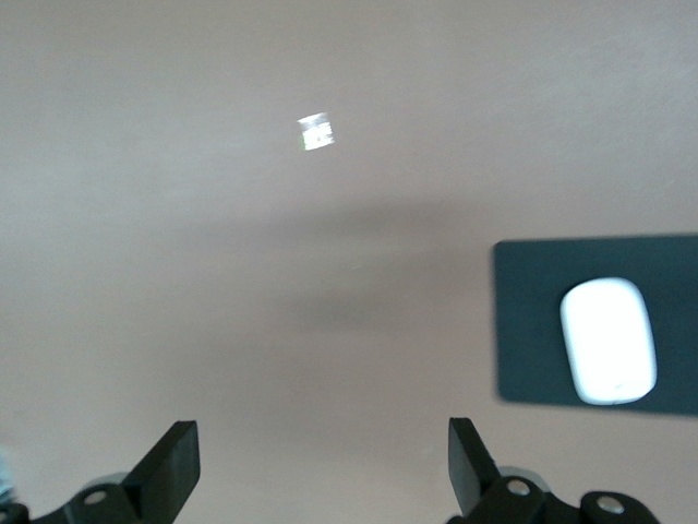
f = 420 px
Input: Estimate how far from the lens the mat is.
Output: 15.1 inches
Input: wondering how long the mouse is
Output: 4.3 inches
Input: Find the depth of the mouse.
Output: 13.5 inches
